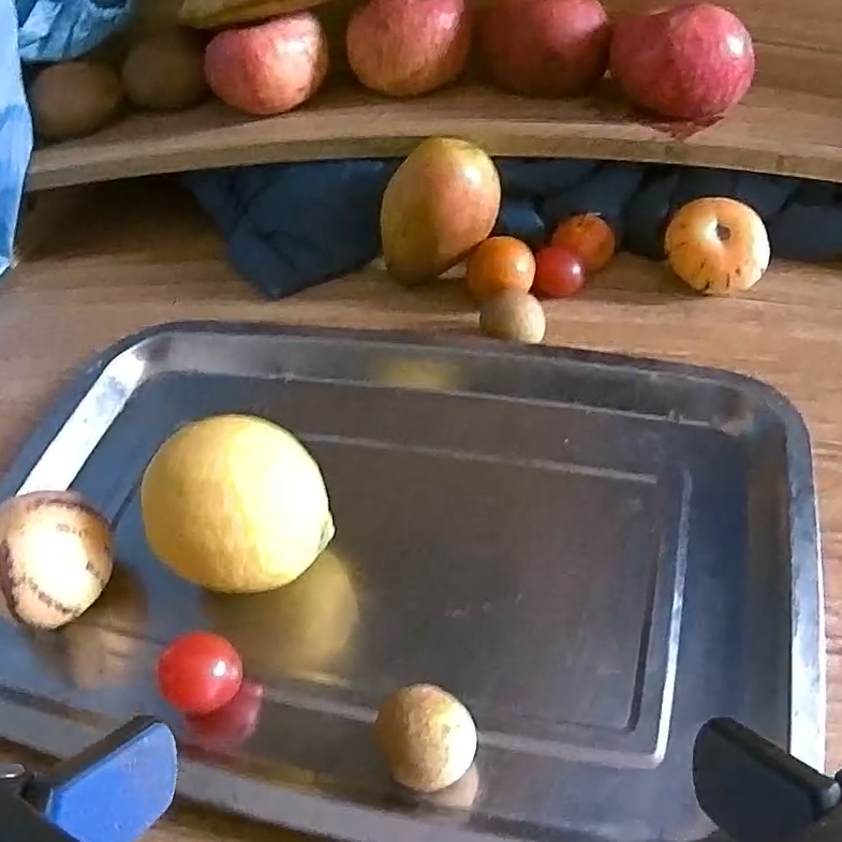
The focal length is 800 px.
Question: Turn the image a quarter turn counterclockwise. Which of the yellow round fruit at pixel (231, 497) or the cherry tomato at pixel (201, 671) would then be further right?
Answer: The cherry tomato.

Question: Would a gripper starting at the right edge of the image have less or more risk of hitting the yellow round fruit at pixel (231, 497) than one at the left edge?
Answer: Less.

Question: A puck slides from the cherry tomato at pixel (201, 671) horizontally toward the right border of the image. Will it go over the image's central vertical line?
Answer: Yes.

